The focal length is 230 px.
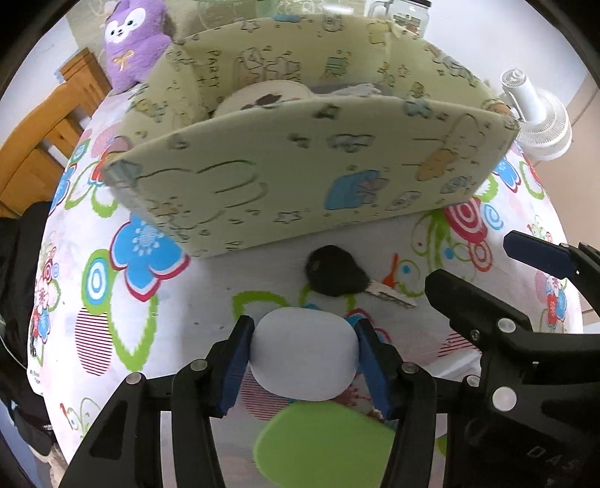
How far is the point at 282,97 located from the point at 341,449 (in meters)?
0.232

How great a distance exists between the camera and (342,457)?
10.0 centimetres

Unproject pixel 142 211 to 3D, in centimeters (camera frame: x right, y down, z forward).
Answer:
(-6.7, -2.1, 7.8)

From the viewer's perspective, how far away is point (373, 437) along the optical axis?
0.104 metres

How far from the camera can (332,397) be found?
100 millimetres

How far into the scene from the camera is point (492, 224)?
0.156m

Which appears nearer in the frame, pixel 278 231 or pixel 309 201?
pixel 309 201

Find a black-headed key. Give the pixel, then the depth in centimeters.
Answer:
(335, 271), 13.9 centimeters

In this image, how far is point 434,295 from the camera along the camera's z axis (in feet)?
0.295

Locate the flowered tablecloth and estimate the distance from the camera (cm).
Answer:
[124, 300], 13.3 cm

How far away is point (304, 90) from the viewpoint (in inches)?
5.21

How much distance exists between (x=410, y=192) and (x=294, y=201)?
6.4 centimetres

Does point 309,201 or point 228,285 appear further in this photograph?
point 228,285

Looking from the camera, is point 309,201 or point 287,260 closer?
point 309,201

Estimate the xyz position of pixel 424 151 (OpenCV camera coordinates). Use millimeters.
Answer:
(51, -46, 79)

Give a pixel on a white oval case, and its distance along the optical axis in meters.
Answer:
(303,355), 0.100 meters

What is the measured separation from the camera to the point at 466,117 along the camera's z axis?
60 millimetres

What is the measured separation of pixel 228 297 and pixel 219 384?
0.074 meters

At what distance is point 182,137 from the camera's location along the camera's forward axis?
0.053 metres

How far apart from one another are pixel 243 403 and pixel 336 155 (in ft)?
0.453

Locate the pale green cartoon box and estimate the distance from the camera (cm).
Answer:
[300, 176], 8.3 cm
